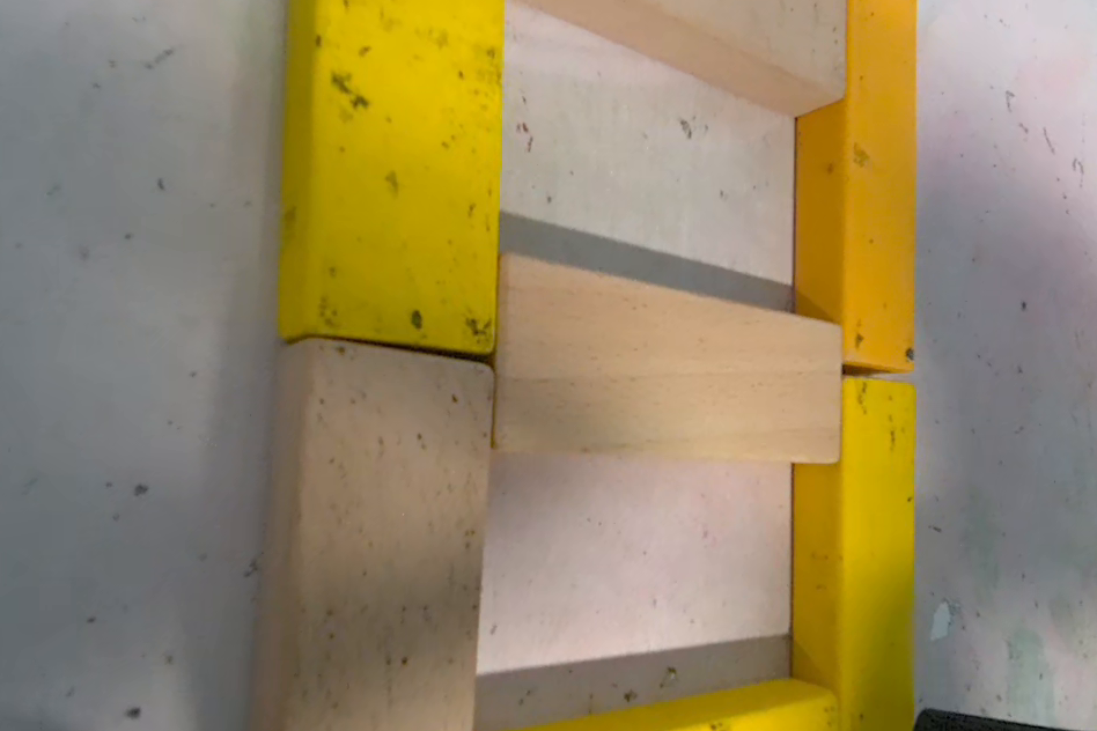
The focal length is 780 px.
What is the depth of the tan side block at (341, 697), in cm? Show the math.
True size ≈ 3.1 cm
Opposite edges: (253, 691), (474, 708)
Apparent size = √((474 − 253)² + (708 − 691)²) = 222 px
Depth = focal length × true size ÷ apparent size = 780 × 3.1 ÷ 222 = 10.9 cm
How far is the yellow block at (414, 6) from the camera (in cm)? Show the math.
True size ≈ 3.1 cm
Opposite edges: (289, 3), (503, 9)
Apparent size = √((503 − 289)² + (9 − 3)²) = 214 px
Depth = focal length × true size ÷ apparent size = 780 × 3.1 ÷ 214 = 11.3 cm
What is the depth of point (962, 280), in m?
0.23
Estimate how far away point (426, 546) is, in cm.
11.2
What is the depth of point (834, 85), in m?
0.17
